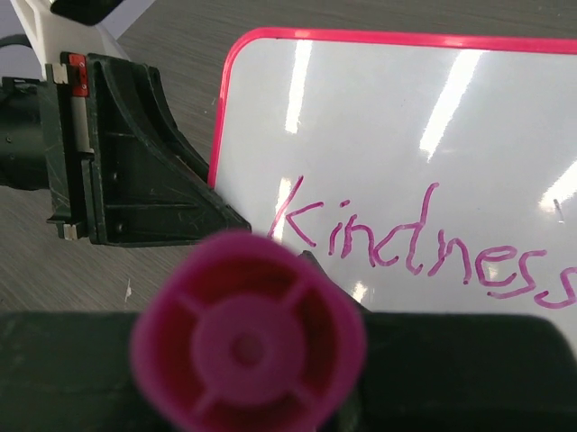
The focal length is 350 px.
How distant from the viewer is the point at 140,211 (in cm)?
20.0

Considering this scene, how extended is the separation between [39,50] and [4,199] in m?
0.387

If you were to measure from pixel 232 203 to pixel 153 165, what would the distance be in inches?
1.98

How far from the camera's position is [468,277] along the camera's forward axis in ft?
0.547

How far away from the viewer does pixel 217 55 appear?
47.4 centimetres

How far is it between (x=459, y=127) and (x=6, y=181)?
244mm

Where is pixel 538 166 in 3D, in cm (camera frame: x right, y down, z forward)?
(10.8, -2.1, 15.1)

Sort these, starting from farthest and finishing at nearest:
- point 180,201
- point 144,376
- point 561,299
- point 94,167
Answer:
point 180,201
point 94,167
point 561,299
point 144,376

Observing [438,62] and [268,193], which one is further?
[268,193]

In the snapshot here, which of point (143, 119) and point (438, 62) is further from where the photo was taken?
point (143, 119)

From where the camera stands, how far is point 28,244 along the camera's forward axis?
1.343 ft

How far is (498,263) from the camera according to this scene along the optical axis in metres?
0.161

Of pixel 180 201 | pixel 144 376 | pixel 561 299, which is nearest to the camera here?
pixel 144 376

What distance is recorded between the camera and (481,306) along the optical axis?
16.5 cm

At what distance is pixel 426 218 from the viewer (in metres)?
0.172

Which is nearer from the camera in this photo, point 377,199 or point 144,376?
point 144,376

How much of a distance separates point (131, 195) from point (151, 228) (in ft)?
0.071

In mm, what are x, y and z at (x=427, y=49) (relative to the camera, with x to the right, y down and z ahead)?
(64, -77, 163)

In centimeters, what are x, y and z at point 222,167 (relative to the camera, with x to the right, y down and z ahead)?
(-4.2, -2.9, 21.7)

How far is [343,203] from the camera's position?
188 millimetres

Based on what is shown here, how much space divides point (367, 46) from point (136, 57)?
17.85 inches

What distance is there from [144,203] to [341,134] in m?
0.115

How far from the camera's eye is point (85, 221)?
0.620 ft
